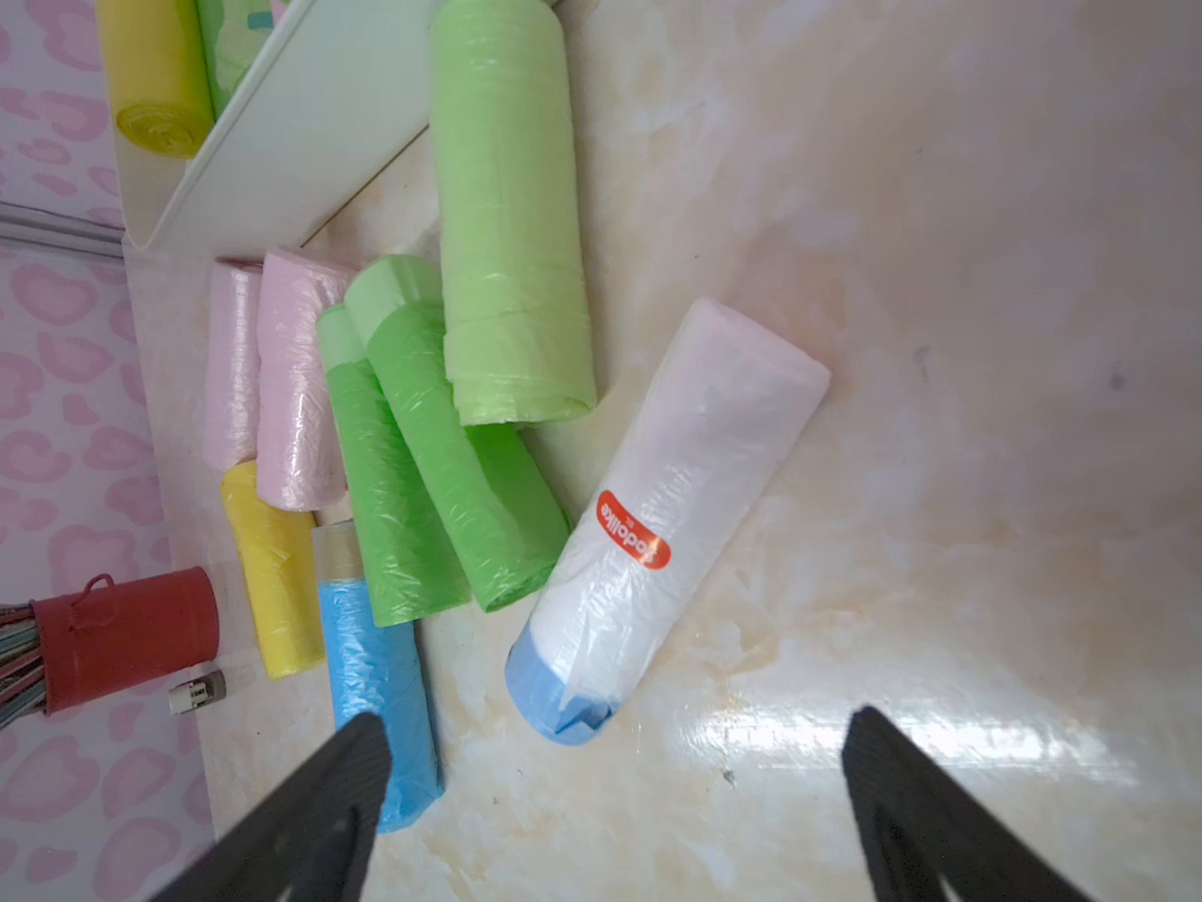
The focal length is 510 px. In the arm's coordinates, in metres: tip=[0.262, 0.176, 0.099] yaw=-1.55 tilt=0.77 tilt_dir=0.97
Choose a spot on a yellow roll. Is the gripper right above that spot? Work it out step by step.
Yellow roll: at (155, 67)
Where the gripper would land: (779, 609)
Offset right in the image ~ -0.315 m
Offset up in the image ~ 0.238 m
Image right, in the arm's axes = (cos(yaw), sin(yaw)) = (cos(-1.55), sin(-1.55)) = (0.021, -1.000)
Image up, in the arm's axes = (-sin(yaw), cos(yaw)) = (1.000, 0.021)
Move = offset right * image right + offset up * image up = -0.315 * (0.021, -1.000) + 0.238 * (1.000, 0.021) = (0.231, 0.320) m
New position = tip + move = (0.262, 0.176) + (0.231, 0.320) = (0.493, 0.496) m
Length of the move = sqrt(0.231**2 + 0.320**2) = 0.395 m
Lined up (within 0.02 m)? 0.395 >= 0.02, so no
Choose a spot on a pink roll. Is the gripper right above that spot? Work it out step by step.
Pink roll: at (300, 455)
Where the gripper would land: (779, 609)
Offset right in the image ~ -0.257 m
Offset up in the image ~ 0.039 m
Image right, in the arm's axes = (cos(yaw), sin(yaw)) = (cos(-1.55), sin(-1.55)) = (0.021, -1.000)
Image up, in the arm's axes = (-sin(yaw), cos(yaw)) = (1.000, 0.021)
Move = offset right * image right + offset up * image up = -0.257 * (0.021, -1.000) + 0.039 * (1.000, 0.021) = (0.034, 0.258) m
New position = tip + move = (0.262, 0.176) + (0.034, 0.258) = (0.296, 0.434) m
Length of the move = sqrt(0.034**2 + 0.258**2) = 0.260 m
Lined up (within 0.02 m)? 0.260 >= 0.02, so no
